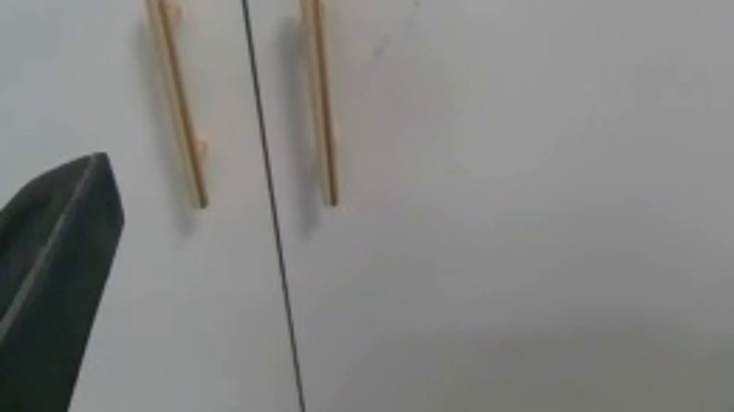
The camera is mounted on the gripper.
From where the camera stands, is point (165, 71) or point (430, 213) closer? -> point (165, 71)
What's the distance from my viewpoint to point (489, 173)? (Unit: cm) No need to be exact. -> roughly 58 cm
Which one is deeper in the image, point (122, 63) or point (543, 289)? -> point (543, 289)
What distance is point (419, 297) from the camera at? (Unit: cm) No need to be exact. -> roughly 66 cm
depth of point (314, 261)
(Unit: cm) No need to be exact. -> roughly 63 cm
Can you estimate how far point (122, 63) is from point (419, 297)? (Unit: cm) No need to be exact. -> roughly 26 cm
